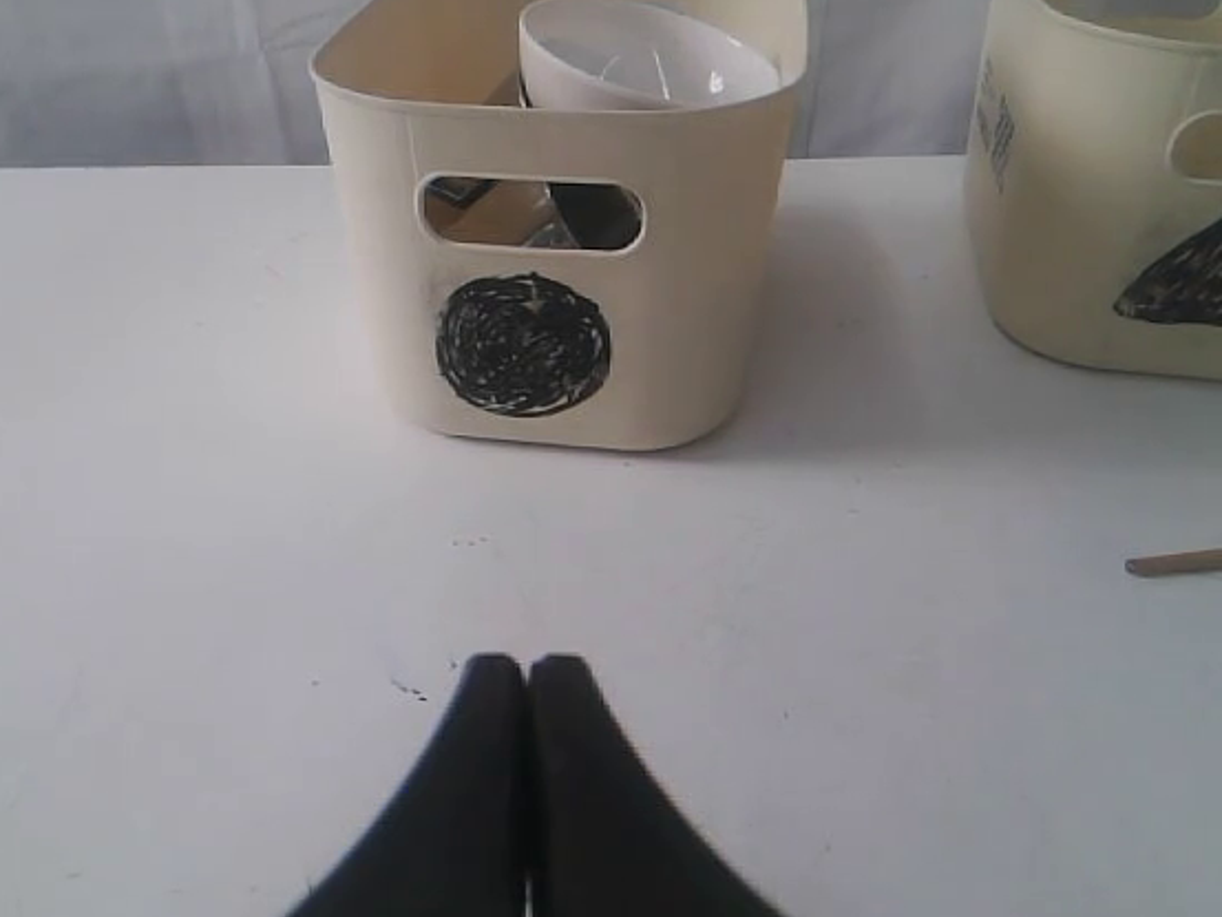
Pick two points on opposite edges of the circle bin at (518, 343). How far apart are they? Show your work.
True span ≈ 15.4 cm
Opposite edges: (343, 206), (774, 206)
Apparent span = 774 − 343 = 431 px
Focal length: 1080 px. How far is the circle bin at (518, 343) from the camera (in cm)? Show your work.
Distance = focal length × true span / apparent span = 1080 × 15.4 / 431 = 38.6 cm
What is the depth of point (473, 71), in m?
0.553
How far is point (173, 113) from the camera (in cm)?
74.8
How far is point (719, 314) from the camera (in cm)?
40.3
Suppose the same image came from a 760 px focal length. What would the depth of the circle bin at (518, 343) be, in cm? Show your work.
Distance = focal length × true span / apparent span = 760 × 15.4 / 431 = 27.2 cm
